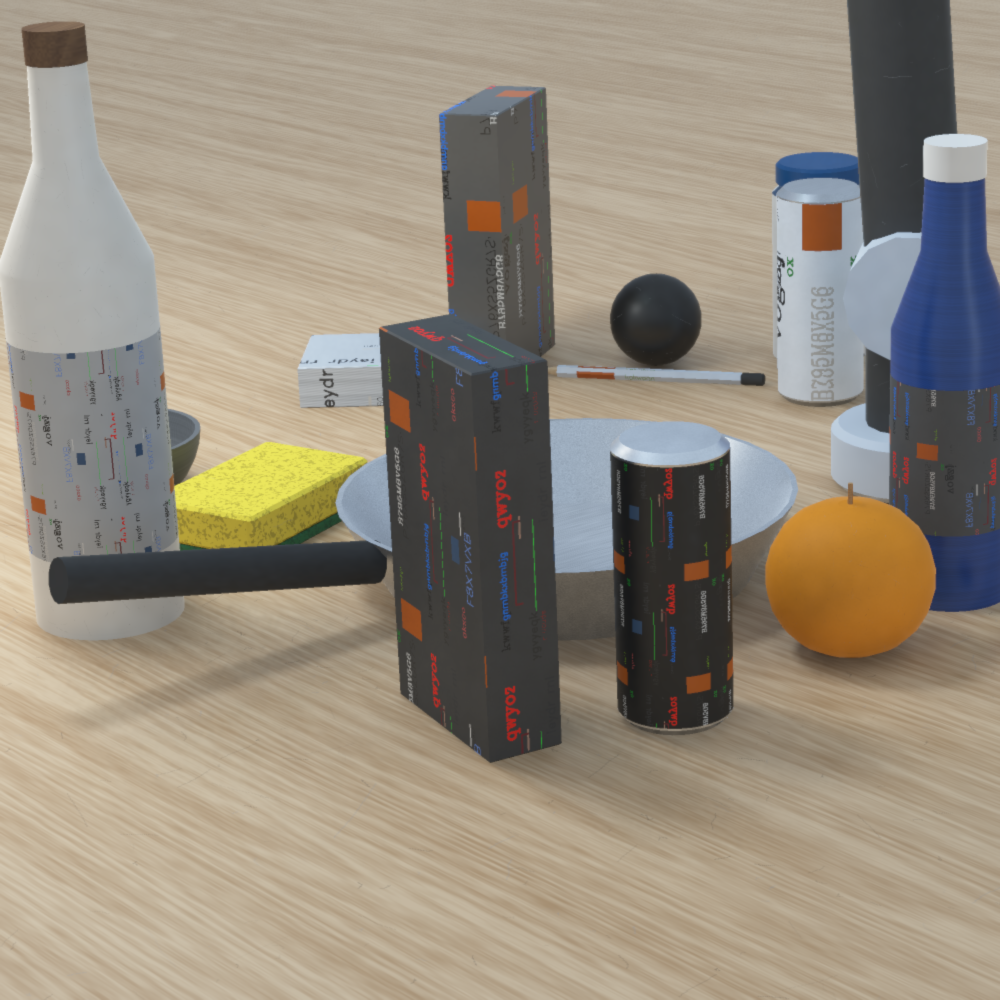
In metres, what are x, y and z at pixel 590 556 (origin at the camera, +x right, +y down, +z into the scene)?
(0.048, 0.030, 1.393)

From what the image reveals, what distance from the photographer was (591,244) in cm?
204.1

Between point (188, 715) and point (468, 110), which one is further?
point (468, 110)

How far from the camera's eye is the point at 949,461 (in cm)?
128.4

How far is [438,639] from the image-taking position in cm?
119.0

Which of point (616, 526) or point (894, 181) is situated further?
point (894, 181)

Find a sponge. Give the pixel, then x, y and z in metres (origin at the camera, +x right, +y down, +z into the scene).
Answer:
[263, 498], at (-0.128, -0.001, 1.426)

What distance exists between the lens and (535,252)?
1.73 meters

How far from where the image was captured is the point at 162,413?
1.31 meters

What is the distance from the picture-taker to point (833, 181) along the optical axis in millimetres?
1618

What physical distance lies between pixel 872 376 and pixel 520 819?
45.3 cm

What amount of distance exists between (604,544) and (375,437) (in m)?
0.25

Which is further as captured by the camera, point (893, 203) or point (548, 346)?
point (548, 346)

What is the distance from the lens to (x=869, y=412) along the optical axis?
4.847 ft

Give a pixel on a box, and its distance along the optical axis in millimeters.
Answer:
(499, 214), 1664 millimeters

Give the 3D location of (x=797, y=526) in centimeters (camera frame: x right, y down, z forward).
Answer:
(14.0, 1.3, 124.4)

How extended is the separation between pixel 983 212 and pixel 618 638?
0.916ft

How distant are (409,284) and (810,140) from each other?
1.850ft

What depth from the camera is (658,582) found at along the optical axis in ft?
3.80
